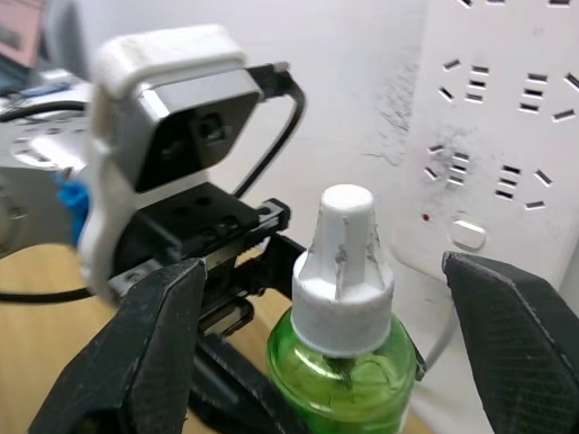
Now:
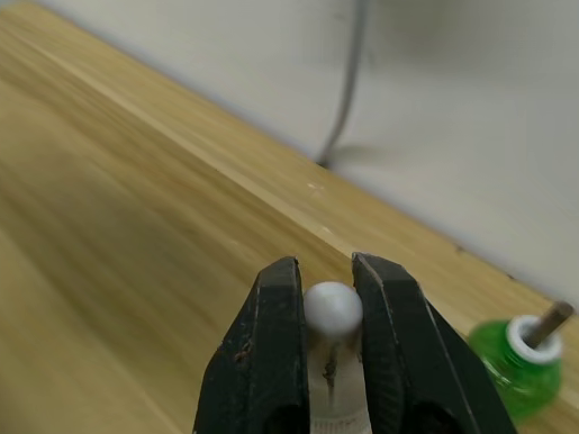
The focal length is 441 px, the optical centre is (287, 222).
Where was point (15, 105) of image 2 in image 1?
hidden
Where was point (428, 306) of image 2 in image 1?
on the gripper
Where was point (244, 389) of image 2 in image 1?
on the gripper
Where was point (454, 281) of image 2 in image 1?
out of view
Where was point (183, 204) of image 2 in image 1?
hidden
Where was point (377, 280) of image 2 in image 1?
on the gripper
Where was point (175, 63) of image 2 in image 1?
hidden
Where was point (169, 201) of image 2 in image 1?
hidden
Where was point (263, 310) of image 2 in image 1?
on the gripper
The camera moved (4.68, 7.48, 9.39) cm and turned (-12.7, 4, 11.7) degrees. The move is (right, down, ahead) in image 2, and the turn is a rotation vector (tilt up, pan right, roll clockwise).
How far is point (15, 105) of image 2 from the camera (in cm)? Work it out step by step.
Same point in image 1: hidden, so can't triangulate
Estimated depth ≈ 39.4 cm
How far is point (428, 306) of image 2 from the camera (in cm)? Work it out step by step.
Same point in image 1: it moves with the camera, so can't triangulate
Estimated depth ≈ 7.4 cm
